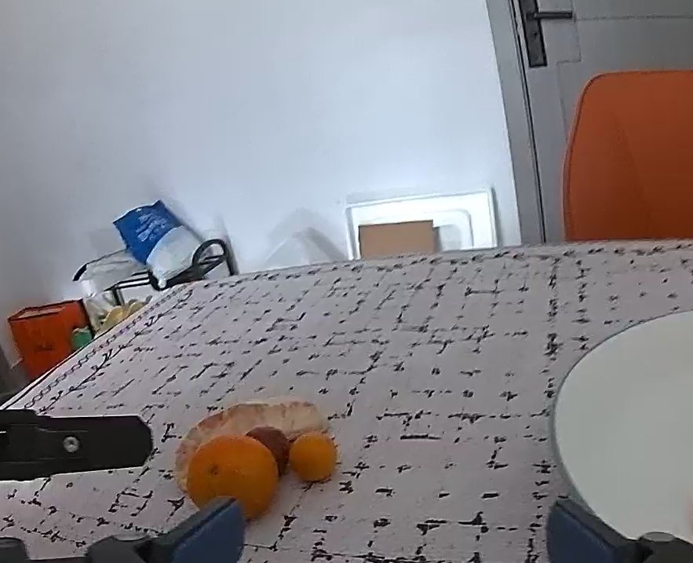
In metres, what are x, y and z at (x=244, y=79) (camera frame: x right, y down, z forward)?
(-0.342, -0.674, 1.852)

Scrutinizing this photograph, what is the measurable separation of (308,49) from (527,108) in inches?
27.25

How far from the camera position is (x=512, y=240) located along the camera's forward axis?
1.74m

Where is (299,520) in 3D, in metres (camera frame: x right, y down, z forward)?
(-0.022, 0.106, 0.246)

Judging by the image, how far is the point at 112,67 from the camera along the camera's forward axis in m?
1.97

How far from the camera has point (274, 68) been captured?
180.5 cm

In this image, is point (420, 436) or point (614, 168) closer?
point (420, 436)

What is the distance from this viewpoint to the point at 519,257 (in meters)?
0.51

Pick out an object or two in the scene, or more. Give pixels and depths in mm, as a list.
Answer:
- white plate [636, 388]: 245 mm

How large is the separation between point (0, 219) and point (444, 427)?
276.8cm

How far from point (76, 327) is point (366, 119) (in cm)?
146.3

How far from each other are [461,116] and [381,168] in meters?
0.30

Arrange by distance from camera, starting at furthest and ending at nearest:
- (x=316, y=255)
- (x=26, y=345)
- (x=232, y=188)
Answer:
1. (x=26, y=345)
2. (x=232, y=188)
3. (x=316, y=255)

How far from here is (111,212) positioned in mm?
2212

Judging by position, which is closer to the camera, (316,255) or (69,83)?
(316,255)

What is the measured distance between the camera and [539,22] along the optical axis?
1.49 m

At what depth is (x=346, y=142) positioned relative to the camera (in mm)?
1821

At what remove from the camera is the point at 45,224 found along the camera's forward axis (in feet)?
7.67
